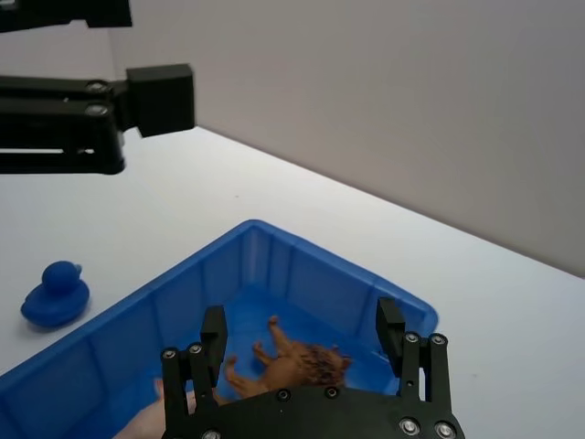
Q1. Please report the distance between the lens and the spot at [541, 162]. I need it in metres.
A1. approximately 0.402 m

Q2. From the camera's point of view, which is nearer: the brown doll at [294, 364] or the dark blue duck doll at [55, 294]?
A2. the brown doll

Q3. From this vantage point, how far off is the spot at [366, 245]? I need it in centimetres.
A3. approximately 43.3 cm

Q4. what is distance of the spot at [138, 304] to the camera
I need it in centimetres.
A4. approximately 24.2 cm

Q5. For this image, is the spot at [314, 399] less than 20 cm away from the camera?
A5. yes

